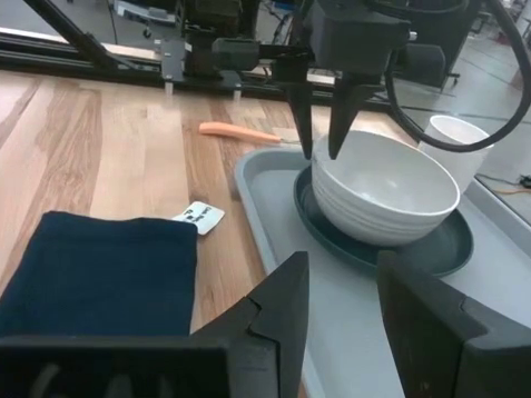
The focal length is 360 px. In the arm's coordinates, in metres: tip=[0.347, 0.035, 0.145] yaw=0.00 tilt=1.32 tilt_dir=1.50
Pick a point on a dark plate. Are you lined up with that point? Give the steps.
Dark plate: pixel (440, 250)
Going straight down, the gripper lands: below the picture
Gap right in the picture: about 0.171 m
Gap up in the picture: about 0.204 m
Picture right, in the arm's axes = (cos(yaw), sin(yaw)) = (cos(0.00), sin(0.00)) = (1.000, 0.000)
Picture up, in the arm's axes = (-sin(yaw), cos(yaw)) = (0.000, 1.000)
Move = gap right * picture right + gap up * picture up = 0.171 * (1.000, 0.000) + 0.204 * (0.000, 1.000) = (0.171, 0.204) m
Goal = tip + move = (0.347, 0.035) + (0.171, 0.204) = (0.518, 0.239) m
Length of the move = sqrt(0.171^2 + 0.204^2) = 0.266 m
Lined up (within 0.02 m)? 0.266 >= 0.02, so no
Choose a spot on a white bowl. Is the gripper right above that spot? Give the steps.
White bowl: pixel (384, 182)
Going straight down, the gripper lands: below the picture
Gap right in the picture: about 0.109 m
Gap up in the picture: about 0.271 m
Picture right, in the arm's axes = (cos(yaw), sin(yaw)) = (cos(0.00), sin(0.00)) = (1.000, 0.000)
Picture up, in the arm's axes = (-sin(yaw), cos(yaw)) = (0.000, 1.000)
Move = gap right * picture right + gap up * picture up = 0.109 * (1.000, 0.000) + 0.271 * (0.000, 1.000) = (0.109, 0.271) m
Goal = tip + move = (0.347, 0.035) + (0.109, 0.271) = (0.456, 0.306) m
Length of the move = sqrt(0.109^2 + 0.271^2) = 0.292 m
Lined up (within 0.02 m)? 0.292 >= 0.02, so no
